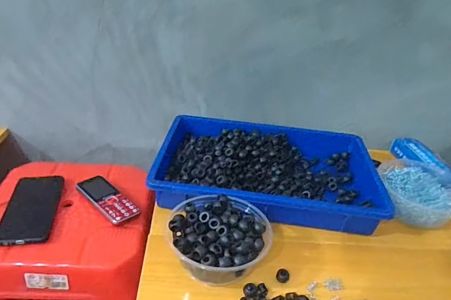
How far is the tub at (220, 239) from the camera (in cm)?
46.7
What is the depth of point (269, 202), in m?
0.586
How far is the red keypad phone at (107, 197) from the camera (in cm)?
60.2
